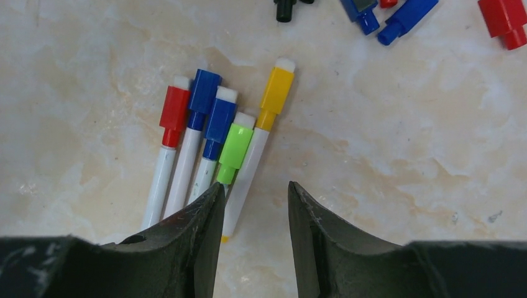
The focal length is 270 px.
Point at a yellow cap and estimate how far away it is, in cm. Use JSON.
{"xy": [282, 76], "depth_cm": 14.6}
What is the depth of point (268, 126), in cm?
15.3
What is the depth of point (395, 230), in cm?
16.9
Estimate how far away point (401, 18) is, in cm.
14.4
